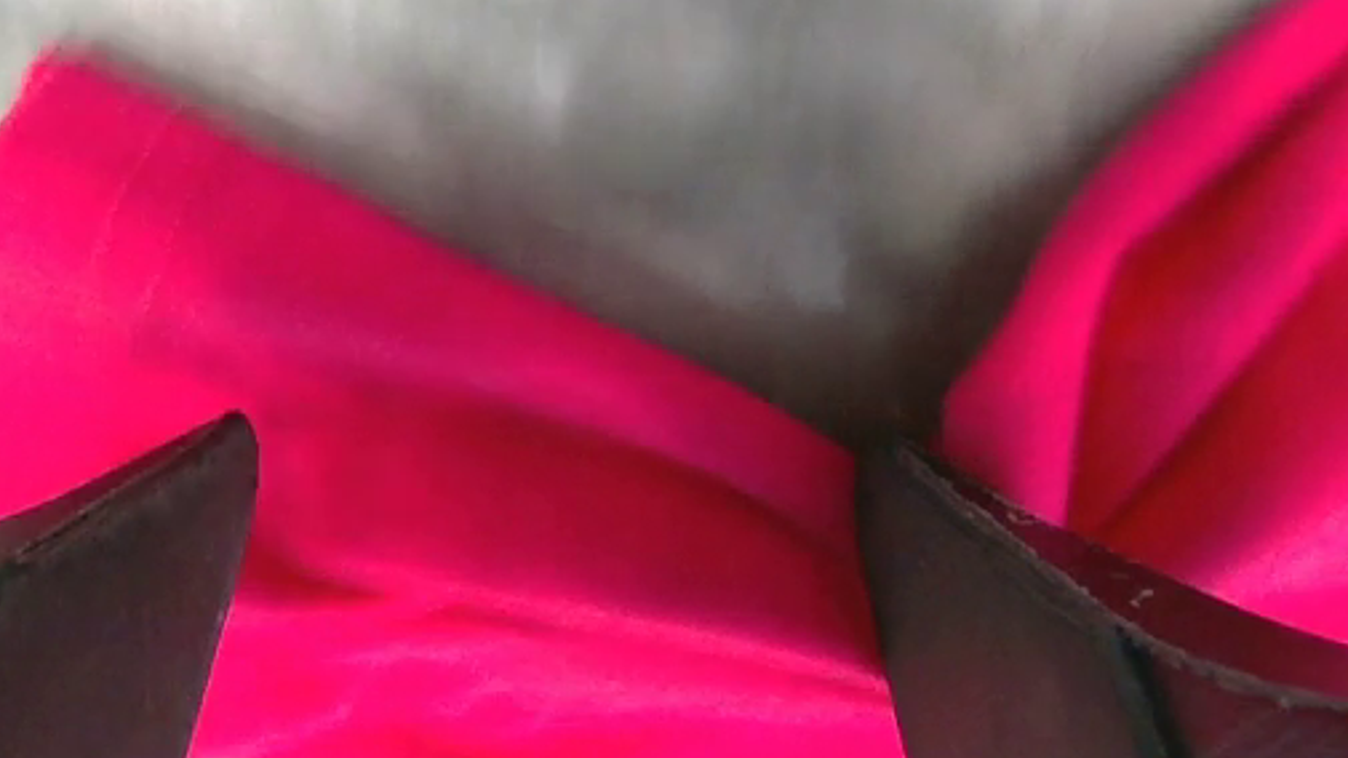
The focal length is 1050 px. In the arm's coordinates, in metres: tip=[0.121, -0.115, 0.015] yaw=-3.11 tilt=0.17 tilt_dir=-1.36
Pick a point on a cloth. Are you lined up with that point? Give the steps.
Cloth: pixel (548, 631)
Spot straight below the gripper: (552, 448)
Gap right in the image ≈ -0.001 m
Gap up in the image ≈ -0.020 m
Image right, in the arm's axes = (cos(yaw), sin(yaw)) = (cos(-3.11), sin(-3.11)) = (-1.000, -0.032)
Image up, in the arm's axes = (-sin(yaw), cos(yaw)) = (0.032, -1.000)
Move = gap right · image right + gap up · image up = -0.001 · (-1.000, -0.032) + (-0.020) · (0.032, -1.000) = (0.000, 0.020) m
Target = tip + move = (0.121, -0.115) + (0.000, 0.020) = (0.121, -0.095) m
Distance to move = √(0.000² + 0.020²) = 0.02000 m
Lined up (within 0.02 m)? 0.02000 ≥ 0.02, so no
